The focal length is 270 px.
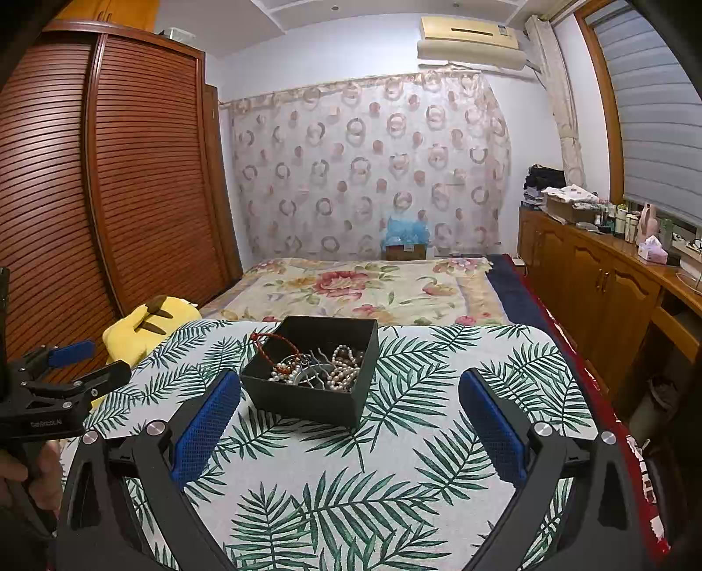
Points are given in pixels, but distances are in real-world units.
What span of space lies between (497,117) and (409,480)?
2321mm

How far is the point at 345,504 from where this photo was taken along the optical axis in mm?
179

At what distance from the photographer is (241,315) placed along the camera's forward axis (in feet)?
3.40

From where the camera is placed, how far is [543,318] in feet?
2.68

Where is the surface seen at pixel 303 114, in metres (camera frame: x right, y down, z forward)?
(-0.373, -1.458, 1.797)

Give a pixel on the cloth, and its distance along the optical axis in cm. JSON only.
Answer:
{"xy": [395, 461], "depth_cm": 21.3}

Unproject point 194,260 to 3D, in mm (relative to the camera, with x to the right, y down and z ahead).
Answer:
(-755, -176, 1150)

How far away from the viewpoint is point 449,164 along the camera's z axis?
1801mm

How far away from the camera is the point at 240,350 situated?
401 millimetres

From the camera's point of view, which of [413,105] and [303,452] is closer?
[303,452]

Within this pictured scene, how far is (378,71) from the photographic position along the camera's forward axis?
1.56m

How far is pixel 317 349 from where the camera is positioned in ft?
1.20

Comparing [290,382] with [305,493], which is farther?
[290,382]

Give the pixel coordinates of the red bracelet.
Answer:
[274,347]

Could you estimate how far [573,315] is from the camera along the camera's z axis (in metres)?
1.15

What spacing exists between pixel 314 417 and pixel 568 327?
1.62 m

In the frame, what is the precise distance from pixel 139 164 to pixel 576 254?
2168 mm

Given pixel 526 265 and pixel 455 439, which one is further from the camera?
pixel 526 265

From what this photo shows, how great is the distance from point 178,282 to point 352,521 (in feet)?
3.94

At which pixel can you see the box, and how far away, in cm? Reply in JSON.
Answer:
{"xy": [307, 404], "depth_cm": 25.3}
